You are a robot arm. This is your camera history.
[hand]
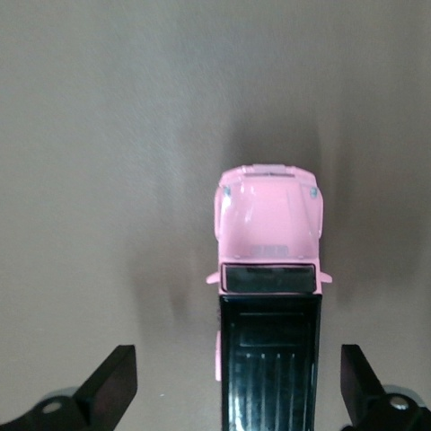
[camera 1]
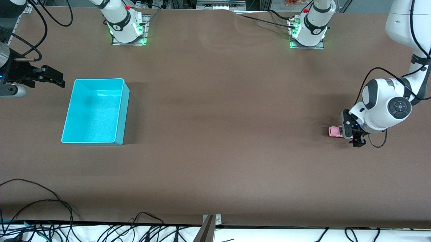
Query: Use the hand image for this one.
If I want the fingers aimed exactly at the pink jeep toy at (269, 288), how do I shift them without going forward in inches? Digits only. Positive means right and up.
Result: [0.5, 1.4]
